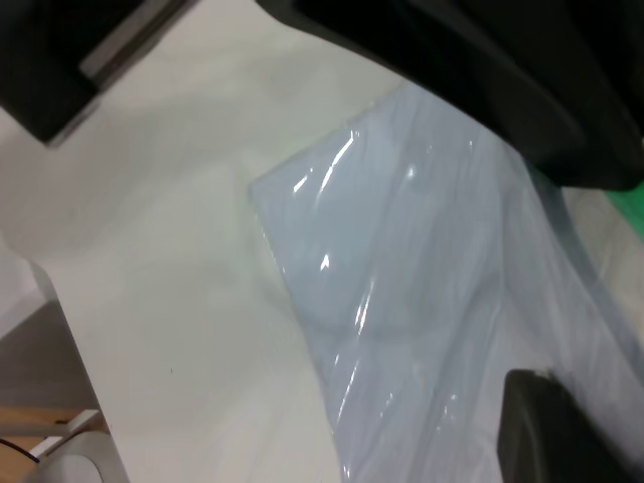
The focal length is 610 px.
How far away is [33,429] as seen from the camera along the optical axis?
117.3cm

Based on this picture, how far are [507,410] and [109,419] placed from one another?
332 mm

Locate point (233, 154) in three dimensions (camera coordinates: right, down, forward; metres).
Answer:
(-0.054, -0.061, 0.401)

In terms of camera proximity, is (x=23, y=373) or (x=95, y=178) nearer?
(x=95, y=178)

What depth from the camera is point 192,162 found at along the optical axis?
413mm

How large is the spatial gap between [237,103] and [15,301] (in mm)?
599

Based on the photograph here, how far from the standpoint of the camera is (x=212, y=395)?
0.365 meters

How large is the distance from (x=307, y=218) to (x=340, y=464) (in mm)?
132

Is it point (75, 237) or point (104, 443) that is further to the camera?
point (104, 443)

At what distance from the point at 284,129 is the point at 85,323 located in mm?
186

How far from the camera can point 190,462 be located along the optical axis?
360 millimetres

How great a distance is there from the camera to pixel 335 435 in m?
0.325

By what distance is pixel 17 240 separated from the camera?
0.456 meters

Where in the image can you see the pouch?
[434,302]

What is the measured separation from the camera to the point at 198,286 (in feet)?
1.269

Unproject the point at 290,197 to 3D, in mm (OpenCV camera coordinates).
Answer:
(-15, -28, 351)

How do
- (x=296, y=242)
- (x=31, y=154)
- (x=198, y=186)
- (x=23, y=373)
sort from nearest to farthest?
(x=296, y=242) < (x=198, y=186) < (x=31, y=154) < (x=23, y=373)

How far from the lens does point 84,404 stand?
3.861 feet
